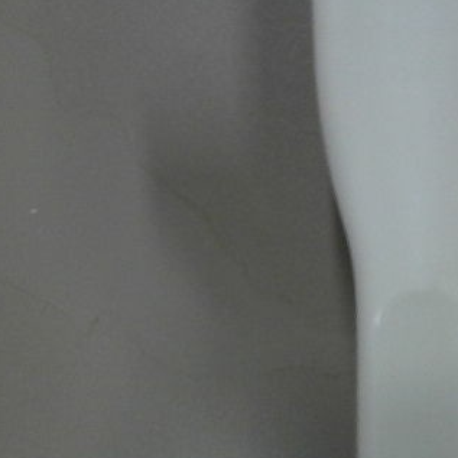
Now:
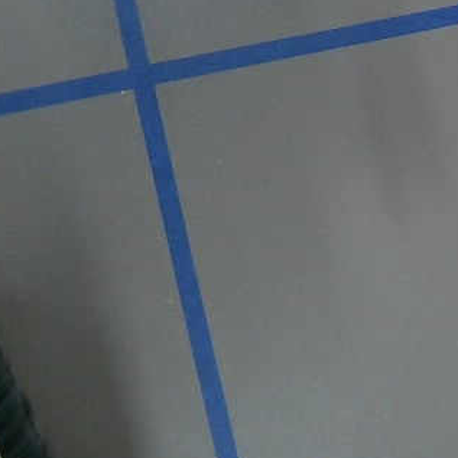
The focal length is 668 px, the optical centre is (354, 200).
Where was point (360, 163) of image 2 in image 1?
out of view
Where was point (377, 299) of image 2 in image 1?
out of view
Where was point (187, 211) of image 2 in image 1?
out of view
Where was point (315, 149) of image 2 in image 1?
out of view
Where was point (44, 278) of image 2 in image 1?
out of view
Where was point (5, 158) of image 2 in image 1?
out of view
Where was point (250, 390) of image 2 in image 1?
out of view
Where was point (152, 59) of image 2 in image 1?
out of view
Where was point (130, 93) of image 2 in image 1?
out of view
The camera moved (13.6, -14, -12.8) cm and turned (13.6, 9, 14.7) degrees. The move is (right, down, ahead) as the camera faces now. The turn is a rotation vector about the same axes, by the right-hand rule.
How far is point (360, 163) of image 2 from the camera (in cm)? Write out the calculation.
Match in image 1: out of view, so can't triangulate
Depth by eye ≈ 33.3 cm
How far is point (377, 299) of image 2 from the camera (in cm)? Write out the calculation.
Match in image 1: out of view, so can't triangulate
Depth by eye ≈ 33.3 cm
